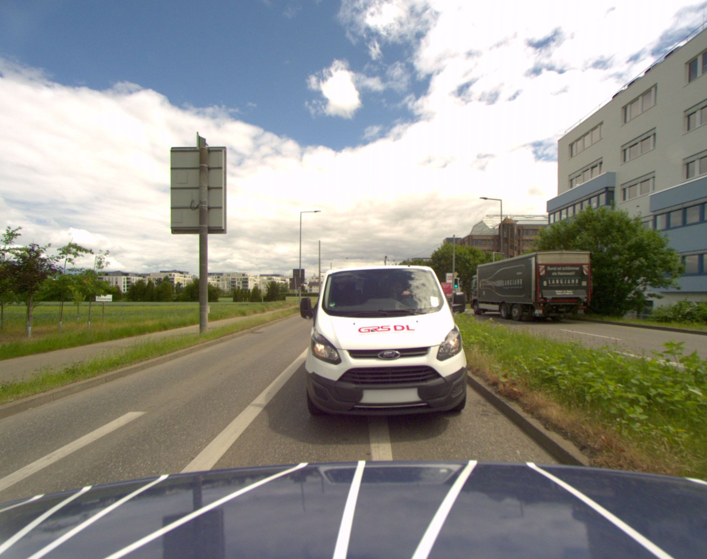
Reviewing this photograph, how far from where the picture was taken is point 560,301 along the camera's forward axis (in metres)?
13.9

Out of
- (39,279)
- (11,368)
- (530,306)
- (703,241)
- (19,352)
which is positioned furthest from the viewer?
(703,241)

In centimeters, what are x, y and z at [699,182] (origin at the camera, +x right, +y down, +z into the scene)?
(2455, -680, 2297)

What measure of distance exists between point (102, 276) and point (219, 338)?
45.5 feet

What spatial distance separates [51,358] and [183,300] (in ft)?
209

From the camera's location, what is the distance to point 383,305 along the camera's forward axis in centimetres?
647

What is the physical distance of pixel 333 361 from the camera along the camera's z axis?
3.39 metres

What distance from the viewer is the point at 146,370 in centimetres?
727

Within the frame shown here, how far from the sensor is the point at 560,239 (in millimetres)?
18288

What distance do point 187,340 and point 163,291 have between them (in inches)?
2755

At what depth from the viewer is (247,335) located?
1340 cm

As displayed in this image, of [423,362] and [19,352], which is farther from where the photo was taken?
[19,352]

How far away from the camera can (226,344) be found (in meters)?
11.3

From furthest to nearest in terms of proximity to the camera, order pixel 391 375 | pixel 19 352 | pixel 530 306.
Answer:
pixel 530 306 > pixel 19 352 > pixel 391 375

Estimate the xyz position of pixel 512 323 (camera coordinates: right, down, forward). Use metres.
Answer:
(8.38, 2.32, 16.86)

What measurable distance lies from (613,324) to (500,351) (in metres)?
12.3

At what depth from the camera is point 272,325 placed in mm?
17300

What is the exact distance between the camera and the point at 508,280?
17.9 m

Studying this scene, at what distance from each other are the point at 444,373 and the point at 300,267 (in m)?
31.5

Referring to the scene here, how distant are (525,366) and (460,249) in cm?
7558

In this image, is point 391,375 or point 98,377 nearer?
point 391,375

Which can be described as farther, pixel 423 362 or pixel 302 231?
pixel 302 231

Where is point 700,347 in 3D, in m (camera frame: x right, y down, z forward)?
(9.99, 1.94, 9.05)
